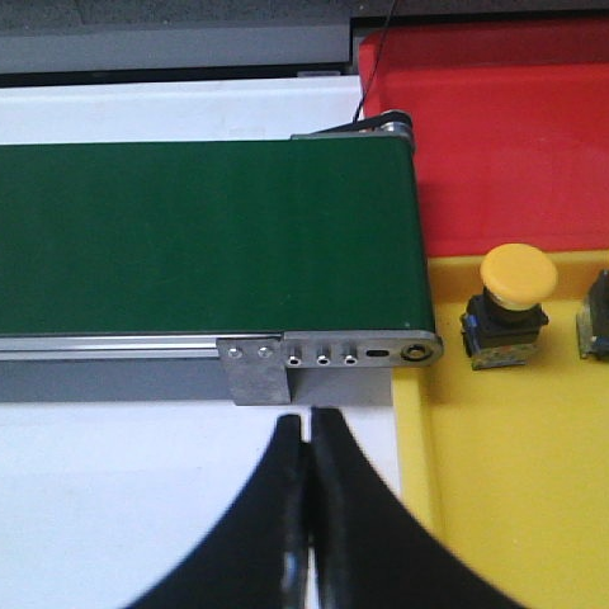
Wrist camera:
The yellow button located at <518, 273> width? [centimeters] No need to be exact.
4 cm.

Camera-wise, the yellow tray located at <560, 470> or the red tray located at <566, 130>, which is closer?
The yellow tray.

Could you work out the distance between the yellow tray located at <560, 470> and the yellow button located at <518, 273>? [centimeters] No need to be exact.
11 cm.

